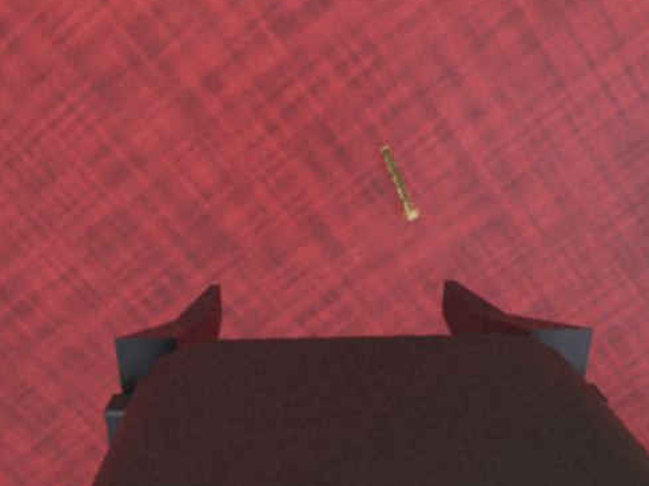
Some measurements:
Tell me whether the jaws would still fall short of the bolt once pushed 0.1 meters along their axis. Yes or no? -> No.
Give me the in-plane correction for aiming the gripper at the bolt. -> Right 0.033 meters, then up 0.014 meters.
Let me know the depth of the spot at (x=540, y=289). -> 0.236 meters.
